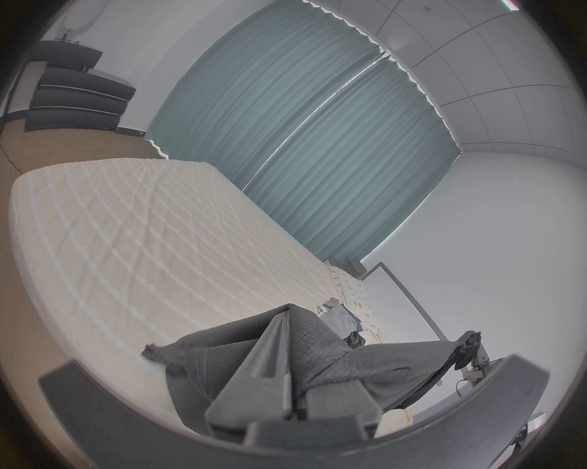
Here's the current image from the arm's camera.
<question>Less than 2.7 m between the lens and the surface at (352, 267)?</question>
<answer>Yes</answer>
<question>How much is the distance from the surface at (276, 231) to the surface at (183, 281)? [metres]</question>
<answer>0.95 m</answer>
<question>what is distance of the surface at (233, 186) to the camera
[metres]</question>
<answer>1.34 m</answer>
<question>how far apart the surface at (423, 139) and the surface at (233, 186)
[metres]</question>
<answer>2.30 m</answer>
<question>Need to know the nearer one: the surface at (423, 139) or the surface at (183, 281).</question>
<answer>The surface at (183, 281)</answer>
